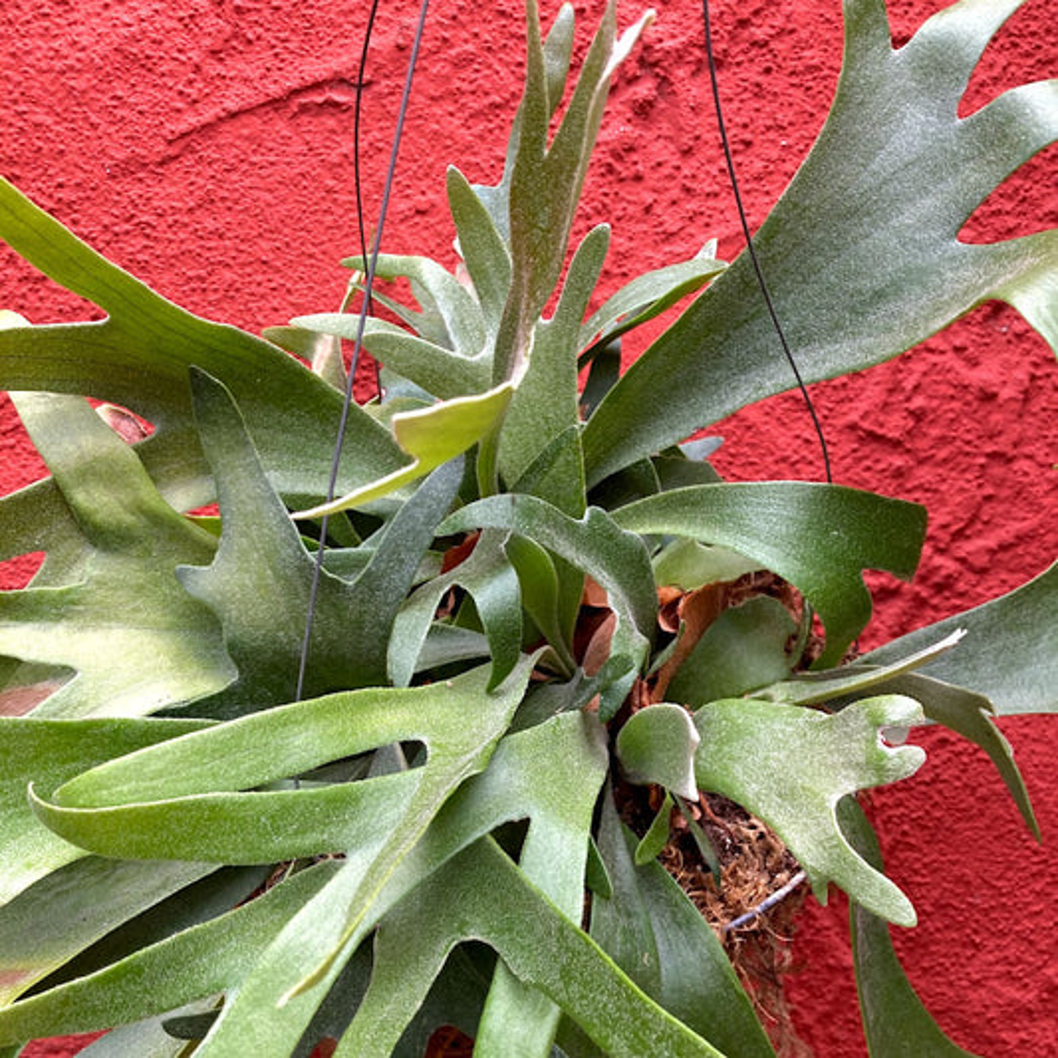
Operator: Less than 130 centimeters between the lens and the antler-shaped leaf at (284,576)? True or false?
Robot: True.
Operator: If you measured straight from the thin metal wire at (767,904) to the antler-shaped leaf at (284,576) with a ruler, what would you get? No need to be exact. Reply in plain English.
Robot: The distance from the thin metal wire at (767,904) to the antler-shaped leaf at (284,576) is 30 centimeters.
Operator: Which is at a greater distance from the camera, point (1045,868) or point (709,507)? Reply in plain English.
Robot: Of point (1045,868) and point (709,507), the one farther from the camera is point (1045,868).
